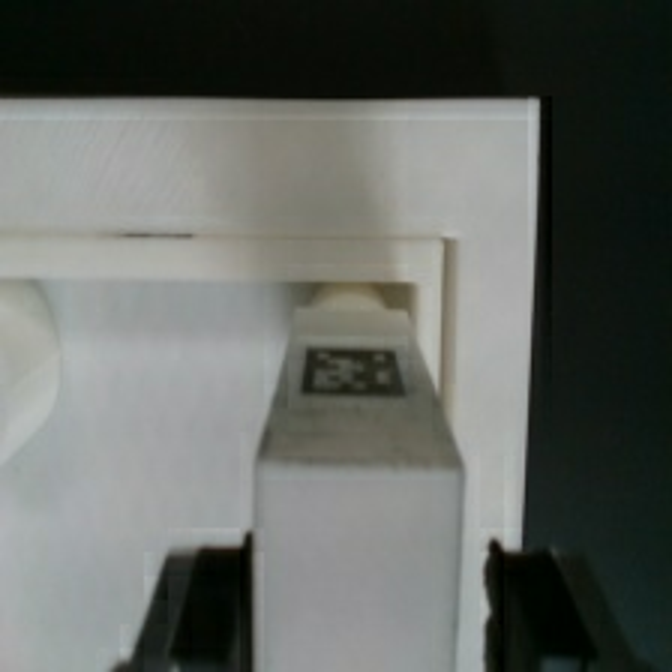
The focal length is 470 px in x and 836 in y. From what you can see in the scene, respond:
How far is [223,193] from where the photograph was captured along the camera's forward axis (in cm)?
12.7

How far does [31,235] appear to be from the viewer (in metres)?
0.130

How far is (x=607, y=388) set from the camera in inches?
6.26

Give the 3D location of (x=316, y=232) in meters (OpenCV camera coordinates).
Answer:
(-0.007, -0.015, 0.128)

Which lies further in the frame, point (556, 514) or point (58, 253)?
point (556, 514)

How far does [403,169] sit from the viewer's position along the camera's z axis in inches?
4.96

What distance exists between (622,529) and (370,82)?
0.122m

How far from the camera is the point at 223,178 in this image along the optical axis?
0.415 feet

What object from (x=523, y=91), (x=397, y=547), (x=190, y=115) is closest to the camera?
(x=397, y=547)

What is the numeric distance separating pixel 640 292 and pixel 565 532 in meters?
0.052

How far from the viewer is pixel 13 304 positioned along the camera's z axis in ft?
0.471

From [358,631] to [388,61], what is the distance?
0.105m

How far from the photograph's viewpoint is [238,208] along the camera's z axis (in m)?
0.128

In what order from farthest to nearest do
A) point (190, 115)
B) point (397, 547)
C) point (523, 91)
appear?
point (523, 91), point (190, 115), point (397, 547)

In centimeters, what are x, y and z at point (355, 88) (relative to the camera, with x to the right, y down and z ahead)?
(0.5, -4.3, 14.8)

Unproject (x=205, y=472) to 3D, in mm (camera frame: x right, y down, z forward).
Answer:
(-46, 27, 162)

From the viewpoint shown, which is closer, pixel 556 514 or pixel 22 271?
pixel 22 271

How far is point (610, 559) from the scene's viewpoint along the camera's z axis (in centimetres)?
16.7

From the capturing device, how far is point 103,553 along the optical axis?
6.57 inches

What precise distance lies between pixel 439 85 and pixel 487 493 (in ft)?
0.234

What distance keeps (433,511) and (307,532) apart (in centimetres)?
1.9

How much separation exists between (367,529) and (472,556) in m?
0.078

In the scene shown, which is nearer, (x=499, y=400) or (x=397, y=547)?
(x=397, y=547)
